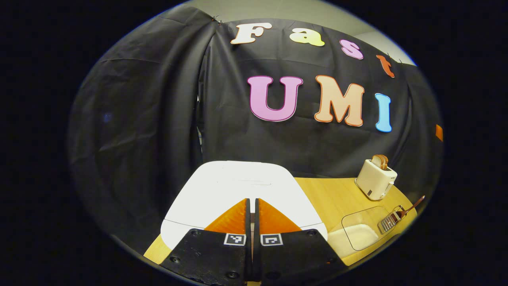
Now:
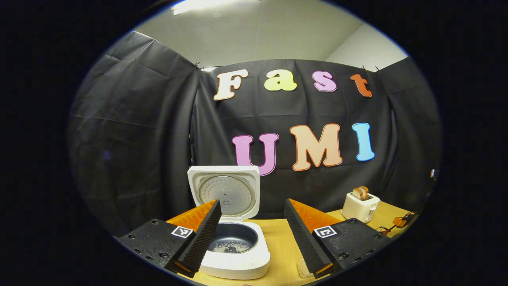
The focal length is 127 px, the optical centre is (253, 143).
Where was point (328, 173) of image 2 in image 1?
[347, 133]
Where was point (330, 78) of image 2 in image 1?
[357, 48]
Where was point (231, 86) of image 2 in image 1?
[252, 34]
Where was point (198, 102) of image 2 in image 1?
[213, 45]
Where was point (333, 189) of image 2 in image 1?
[349, 152]
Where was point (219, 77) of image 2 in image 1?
[238, 26]
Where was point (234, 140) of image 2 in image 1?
[250, 80]
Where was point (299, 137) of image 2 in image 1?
[324, 86]
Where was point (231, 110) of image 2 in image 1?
[251, 52]
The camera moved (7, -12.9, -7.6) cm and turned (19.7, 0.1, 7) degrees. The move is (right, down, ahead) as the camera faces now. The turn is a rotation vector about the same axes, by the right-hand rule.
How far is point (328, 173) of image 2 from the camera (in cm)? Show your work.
Same point in image 1: (347, 133)
Lens distortion: too large to triangulate
Depth by eye ≈ 60.5 cm
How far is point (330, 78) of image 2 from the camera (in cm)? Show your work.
Same point in image 1: (357, 48)
Lens distortion: too large to triangulate
Depth by eye ≈ 67.0 cm
